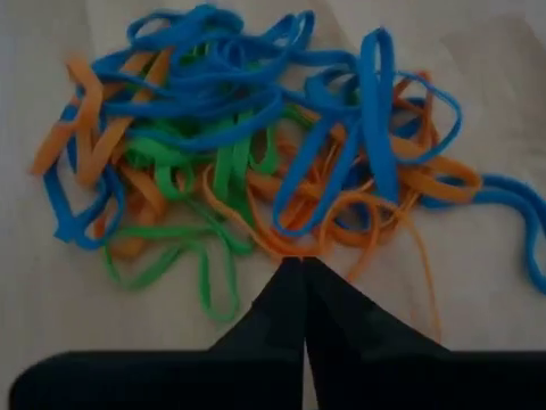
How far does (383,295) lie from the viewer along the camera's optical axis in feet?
0.467

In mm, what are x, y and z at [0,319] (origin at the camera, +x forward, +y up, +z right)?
(150, -47, -113)

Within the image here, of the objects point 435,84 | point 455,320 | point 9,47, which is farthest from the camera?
point 9,47

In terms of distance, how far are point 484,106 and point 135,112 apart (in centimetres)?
15.3

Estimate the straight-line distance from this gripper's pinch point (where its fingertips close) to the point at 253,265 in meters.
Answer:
0.045

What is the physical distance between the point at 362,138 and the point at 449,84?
0.204 feet

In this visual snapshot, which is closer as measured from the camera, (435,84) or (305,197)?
(305,197)

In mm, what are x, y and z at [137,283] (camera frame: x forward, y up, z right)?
(150, -32, -56)

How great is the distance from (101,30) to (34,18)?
4.4cm

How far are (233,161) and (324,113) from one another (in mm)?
44

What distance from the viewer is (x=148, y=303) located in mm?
148

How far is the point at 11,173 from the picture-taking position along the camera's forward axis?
17.5 centimetres

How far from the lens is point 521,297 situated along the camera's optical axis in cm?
13.8

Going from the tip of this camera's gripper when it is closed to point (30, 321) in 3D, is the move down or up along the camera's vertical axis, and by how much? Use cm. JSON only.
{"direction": "down", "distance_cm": 2.8}

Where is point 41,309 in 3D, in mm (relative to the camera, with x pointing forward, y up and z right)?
(151, -43, -96)

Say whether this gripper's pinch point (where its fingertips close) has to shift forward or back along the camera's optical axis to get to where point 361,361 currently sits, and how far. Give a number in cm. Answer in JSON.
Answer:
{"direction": "back", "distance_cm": 5.2}

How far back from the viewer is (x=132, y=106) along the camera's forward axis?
5.64 inches

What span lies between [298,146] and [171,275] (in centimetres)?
7.6

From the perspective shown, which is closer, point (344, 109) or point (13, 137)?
point (344, 109)

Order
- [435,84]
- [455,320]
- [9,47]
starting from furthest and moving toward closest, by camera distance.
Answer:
[9,47]
[435,84]
[455,320]

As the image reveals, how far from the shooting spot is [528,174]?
155 mm

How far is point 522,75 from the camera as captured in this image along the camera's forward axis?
173 millimetres

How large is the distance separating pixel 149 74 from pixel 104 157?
0.127 ft

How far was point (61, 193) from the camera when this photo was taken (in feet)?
0.548

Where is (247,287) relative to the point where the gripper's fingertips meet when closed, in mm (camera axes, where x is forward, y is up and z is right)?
(38, -13, -21)

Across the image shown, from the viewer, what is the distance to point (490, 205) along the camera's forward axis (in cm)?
15.2

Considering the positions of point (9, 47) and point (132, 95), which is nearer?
point (132, 95)
